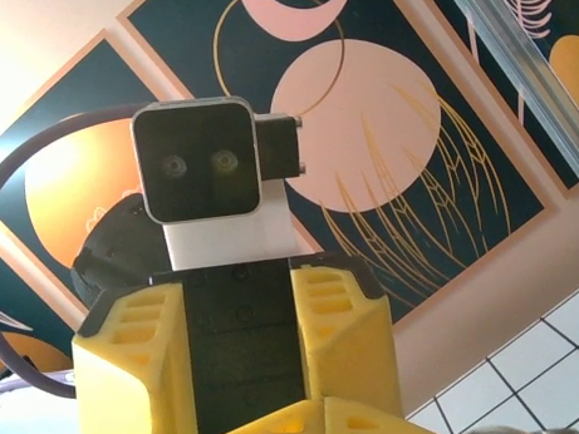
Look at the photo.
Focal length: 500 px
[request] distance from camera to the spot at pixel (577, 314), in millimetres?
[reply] 665
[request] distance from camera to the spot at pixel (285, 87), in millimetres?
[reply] 735
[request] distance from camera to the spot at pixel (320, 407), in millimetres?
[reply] 83
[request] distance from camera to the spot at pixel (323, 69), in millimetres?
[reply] 730
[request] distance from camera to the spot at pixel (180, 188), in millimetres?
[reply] 184
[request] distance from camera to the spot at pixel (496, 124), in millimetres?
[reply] 734
